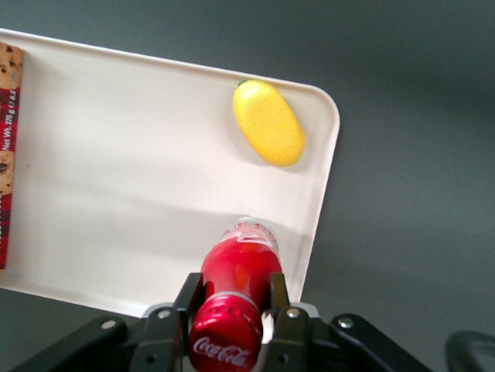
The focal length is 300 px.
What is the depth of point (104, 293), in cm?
32.9
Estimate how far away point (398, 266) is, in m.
0.310
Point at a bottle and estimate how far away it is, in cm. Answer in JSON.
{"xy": [226, 335], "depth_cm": 10.6}
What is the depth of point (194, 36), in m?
0.286
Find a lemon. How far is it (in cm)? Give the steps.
Position in the image: (268, 124)
Edges: (242, 81), (293, 164)
Apparent size = √((293 - 242)² + (164 - 81)²) = 97 px
Real size ≈ 8.6 cm
Depth = focal length × real size / apparent size = 300 × 8.6 / 97 = 26.6 cm
